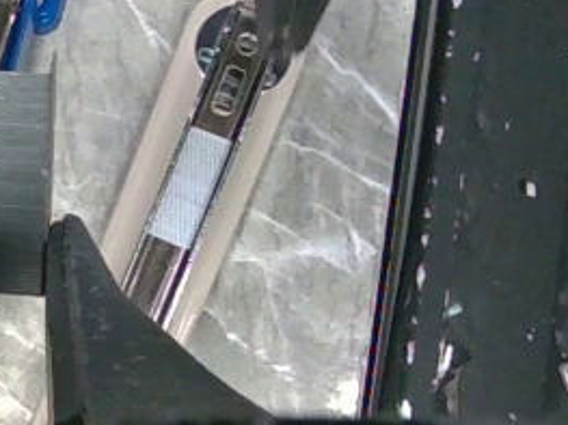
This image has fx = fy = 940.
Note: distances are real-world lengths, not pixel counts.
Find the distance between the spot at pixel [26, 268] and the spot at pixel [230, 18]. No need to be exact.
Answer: ~15 centimetres.
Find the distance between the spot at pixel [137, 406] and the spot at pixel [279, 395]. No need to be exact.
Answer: ~21 centimetres.
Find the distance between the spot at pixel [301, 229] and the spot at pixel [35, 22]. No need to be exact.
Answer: ~10 centimetres.
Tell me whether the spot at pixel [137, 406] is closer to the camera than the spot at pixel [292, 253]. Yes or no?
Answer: Yes.
